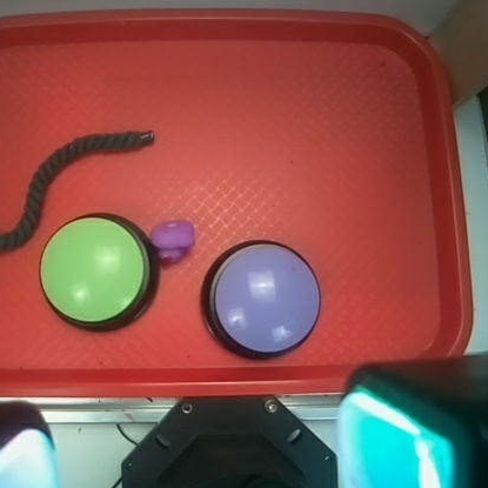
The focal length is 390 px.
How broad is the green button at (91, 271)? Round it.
7 cm.
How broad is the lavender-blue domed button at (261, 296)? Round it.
8 cm.
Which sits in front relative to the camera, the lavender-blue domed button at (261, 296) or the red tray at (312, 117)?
The lavender-blue domed button.
